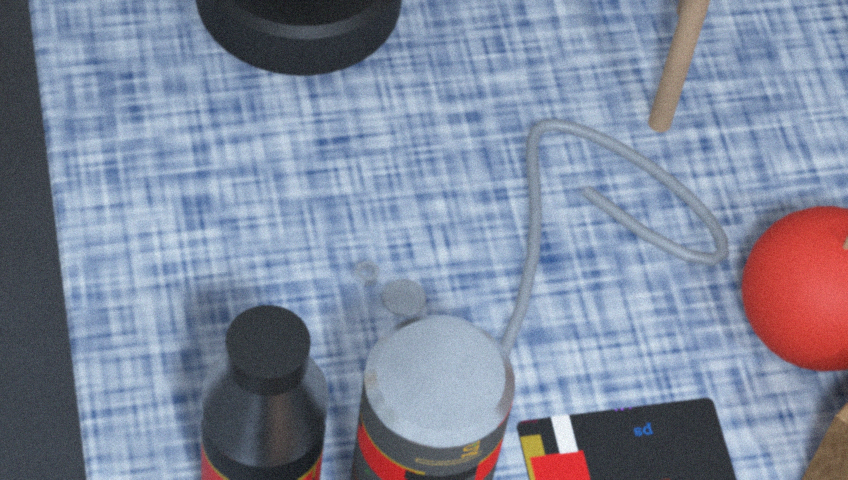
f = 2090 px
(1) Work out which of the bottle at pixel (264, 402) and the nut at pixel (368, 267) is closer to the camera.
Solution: the bottle
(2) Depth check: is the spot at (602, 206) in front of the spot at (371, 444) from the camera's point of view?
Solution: no
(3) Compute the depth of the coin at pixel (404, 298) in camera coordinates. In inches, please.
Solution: 35.4 inches
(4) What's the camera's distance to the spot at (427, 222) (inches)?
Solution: 36.4 inches
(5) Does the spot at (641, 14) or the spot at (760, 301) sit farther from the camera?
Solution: the spot at (641, 14)
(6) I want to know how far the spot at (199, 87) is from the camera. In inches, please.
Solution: 37.6 inches
